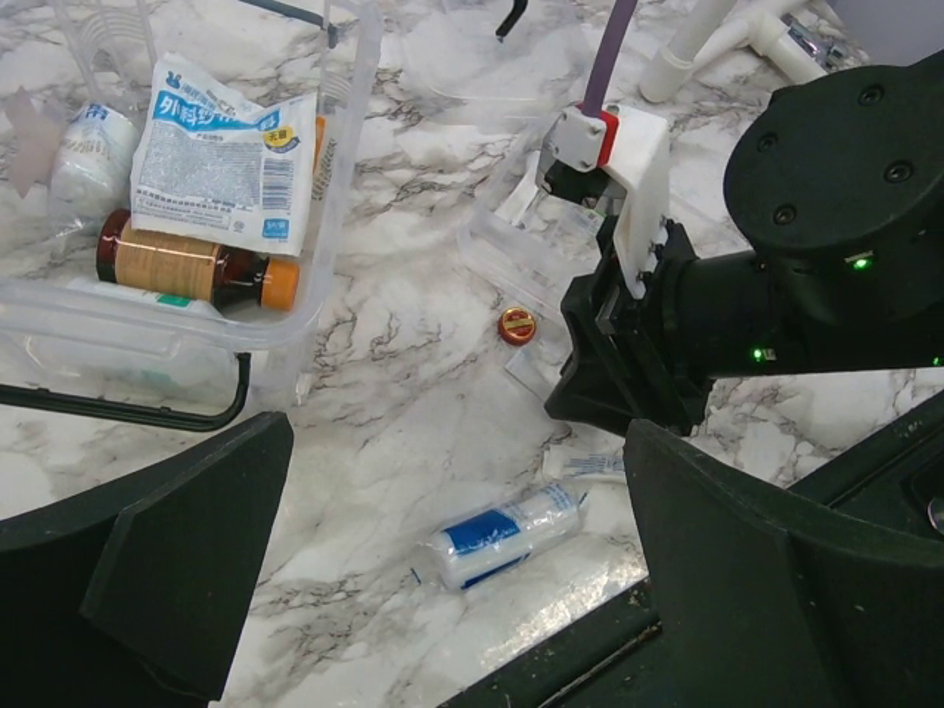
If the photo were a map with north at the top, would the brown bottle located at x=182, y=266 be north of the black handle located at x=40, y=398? yes
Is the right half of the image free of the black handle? yes
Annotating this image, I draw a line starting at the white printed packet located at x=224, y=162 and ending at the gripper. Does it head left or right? right
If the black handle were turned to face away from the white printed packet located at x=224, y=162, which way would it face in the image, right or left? left
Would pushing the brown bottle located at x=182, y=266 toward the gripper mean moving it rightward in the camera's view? yes
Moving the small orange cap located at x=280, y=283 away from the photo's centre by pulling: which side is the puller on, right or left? left
